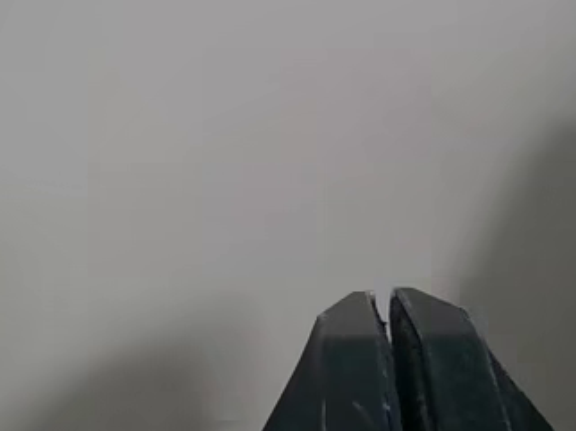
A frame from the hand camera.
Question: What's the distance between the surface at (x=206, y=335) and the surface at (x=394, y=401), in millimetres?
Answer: About 68 mm

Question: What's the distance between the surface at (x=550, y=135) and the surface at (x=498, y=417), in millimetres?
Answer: About 117 mm

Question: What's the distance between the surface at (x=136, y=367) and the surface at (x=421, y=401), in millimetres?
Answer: About 73 mm

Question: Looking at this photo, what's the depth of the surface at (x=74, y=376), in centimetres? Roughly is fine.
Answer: About 13 cm

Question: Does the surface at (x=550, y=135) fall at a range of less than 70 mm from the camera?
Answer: No

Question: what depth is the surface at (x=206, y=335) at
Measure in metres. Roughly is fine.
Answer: About 0.13 m

